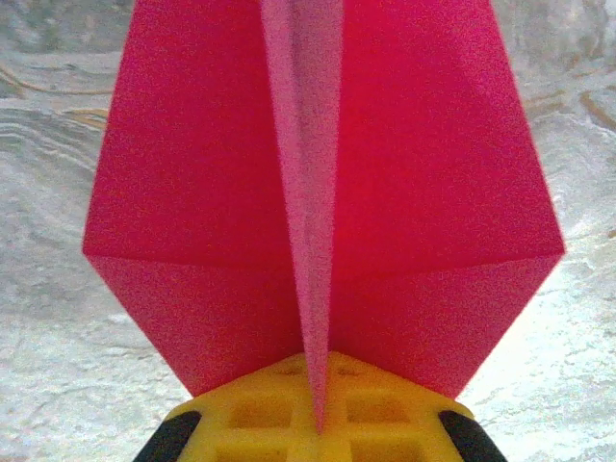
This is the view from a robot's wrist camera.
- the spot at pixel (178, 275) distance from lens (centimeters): 6.9
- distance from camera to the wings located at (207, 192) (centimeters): 6.8
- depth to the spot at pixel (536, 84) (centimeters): 11.3
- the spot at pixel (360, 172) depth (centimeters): 6.9
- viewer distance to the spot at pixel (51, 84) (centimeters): 9.4
